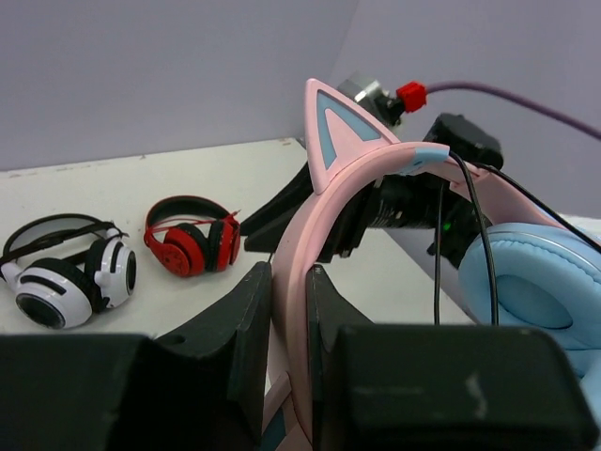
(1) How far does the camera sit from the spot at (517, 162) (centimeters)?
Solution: Around 70.2 cm.
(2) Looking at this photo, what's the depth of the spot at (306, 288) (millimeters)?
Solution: About 118 mm from the camera.
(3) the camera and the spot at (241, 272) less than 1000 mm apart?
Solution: yes
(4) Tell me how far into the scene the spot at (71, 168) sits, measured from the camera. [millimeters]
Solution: About 694 mm.
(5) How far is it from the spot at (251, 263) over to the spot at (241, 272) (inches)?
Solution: Estimated: 1.2 in.
